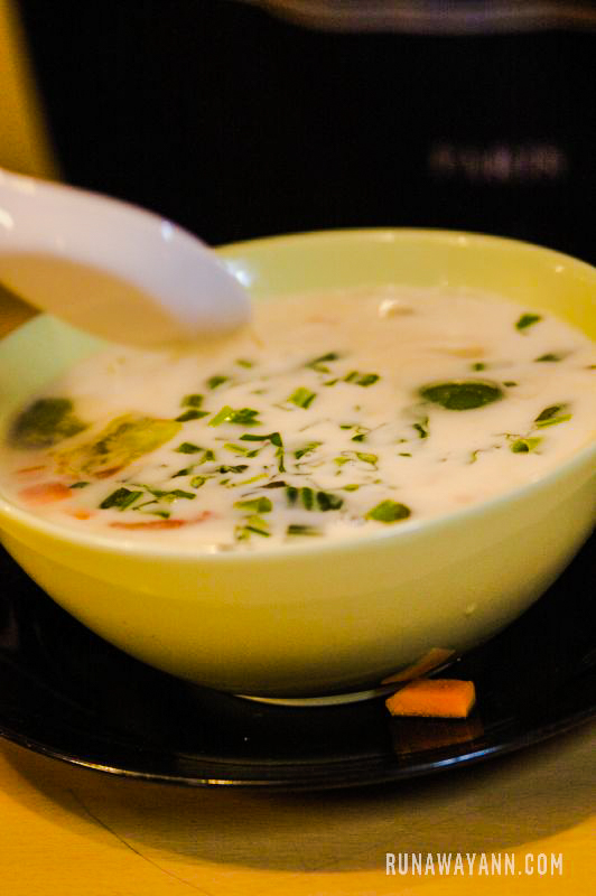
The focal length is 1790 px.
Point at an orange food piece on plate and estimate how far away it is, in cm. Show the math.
Pixel: (434, 699)
Endpoints: (385, 701), (475, 696)
Apparent size = √((475 − 385)² + (701 − 696)²) = 90 px
Physical size ≈ 2.0 cm
Depth = focal length × physical size ÷ apparent size = 1790 × 2.0 ÷ 90 = 39.8 cm
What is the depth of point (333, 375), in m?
0.489
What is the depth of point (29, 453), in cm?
47.0
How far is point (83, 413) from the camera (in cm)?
49.1
